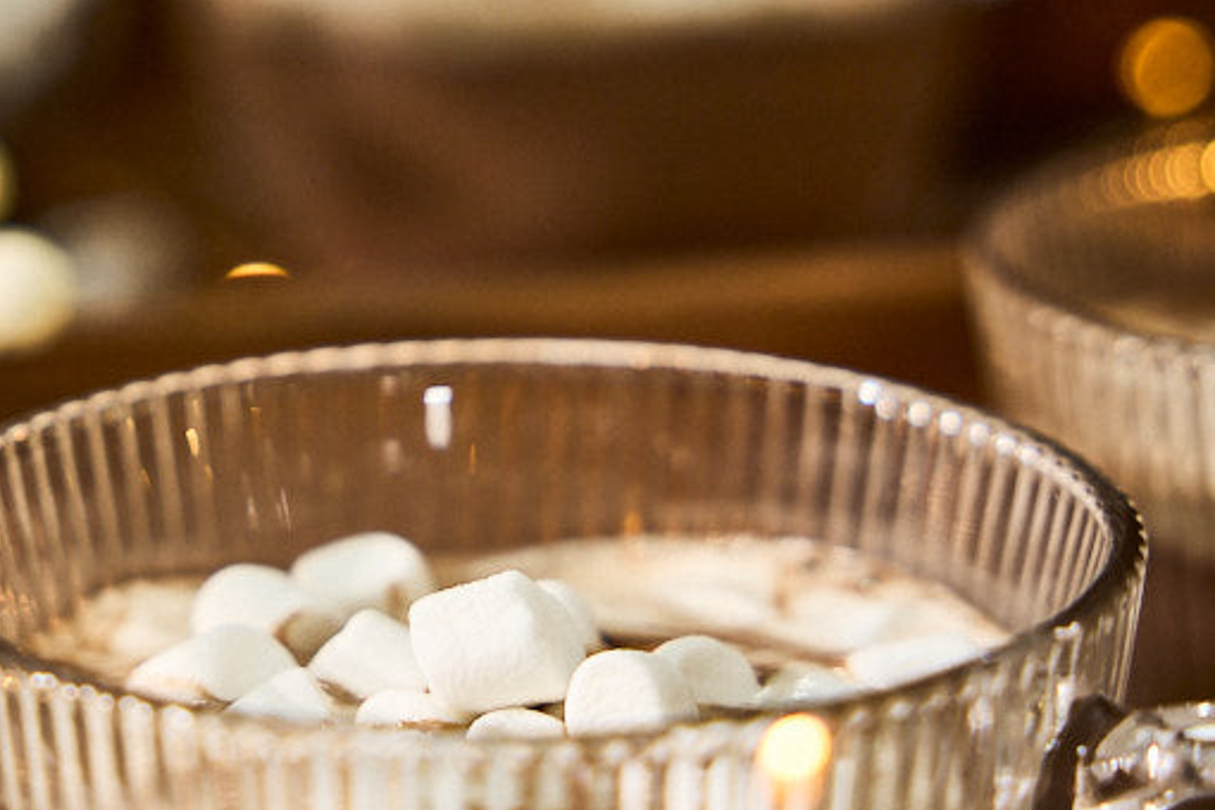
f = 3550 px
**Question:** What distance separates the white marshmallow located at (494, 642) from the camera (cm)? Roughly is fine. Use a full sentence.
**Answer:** The z-distance from the camera to the white marshmallow located at (494, 642) is 26 cm.

